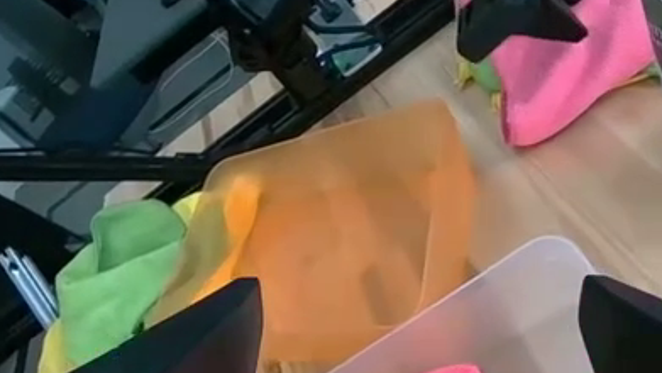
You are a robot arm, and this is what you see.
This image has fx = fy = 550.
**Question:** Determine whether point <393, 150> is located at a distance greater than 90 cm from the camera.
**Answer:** No

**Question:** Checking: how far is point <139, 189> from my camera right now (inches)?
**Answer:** 29.9 in

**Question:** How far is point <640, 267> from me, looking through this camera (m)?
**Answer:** 0.320 m

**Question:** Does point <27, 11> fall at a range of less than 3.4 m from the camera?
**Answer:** Yes

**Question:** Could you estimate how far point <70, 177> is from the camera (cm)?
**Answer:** 59.5 cm

